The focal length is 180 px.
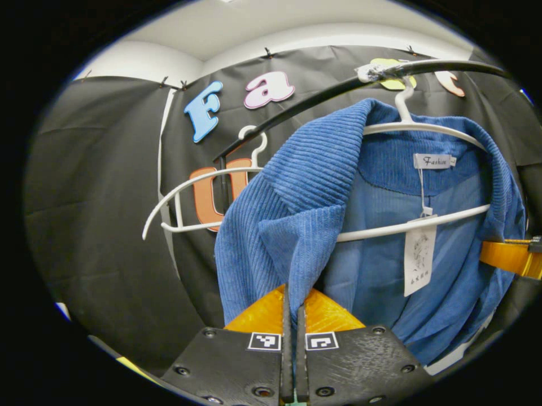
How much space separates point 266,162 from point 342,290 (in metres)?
0.567

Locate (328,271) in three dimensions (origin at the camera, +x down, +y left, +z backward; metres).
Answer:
(0.059, -0.042, -0.121)

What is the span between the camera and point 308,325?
0.072 meters

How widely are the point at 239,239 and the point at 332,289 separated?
0.280 ft

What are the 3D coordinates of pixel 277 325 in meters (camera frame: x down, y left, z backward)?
(0.073, -0.001, -0.075)

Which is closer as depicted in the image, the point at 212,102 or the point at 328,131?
the point at 328,131

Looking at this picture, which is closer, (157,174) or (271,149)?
(271,149)

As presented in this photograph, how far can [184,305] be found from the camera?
26.36 inches

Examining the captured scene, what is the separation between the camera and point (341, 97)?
0.502m

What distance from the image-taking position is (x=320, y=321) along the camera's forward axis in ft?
0.245

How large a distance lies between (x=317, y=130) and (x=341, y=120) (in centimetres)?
1.9

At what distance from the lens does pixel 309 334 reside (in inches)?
2.38

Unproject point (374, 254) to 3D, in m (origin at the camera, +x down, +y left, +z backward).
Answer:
(0.052, -0.091, -0.136)

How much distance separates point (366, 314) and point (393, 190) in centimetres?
15.3

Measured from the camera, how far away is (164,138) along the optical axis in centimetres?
74.3

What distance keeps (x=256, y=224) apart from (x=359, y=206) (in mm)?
81

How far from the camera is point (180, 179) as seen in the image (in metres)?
0.733

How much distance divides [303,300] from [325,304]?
1.5 cm

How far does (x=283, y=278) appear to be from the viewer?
0.409 ft

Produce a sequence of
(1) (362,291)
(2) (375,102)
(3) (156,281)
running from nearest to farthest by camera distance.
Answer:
1. (2) (375,102)
2. (1) (362,291)
3. (3) (156,281)

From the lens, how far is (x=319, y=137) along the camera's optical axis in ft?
0.358

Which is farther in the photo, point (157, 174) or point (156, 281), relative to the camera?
point (157, 174)

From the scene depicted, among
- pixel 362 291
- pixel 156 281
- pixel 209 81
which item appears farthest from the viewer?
pixel 209 81
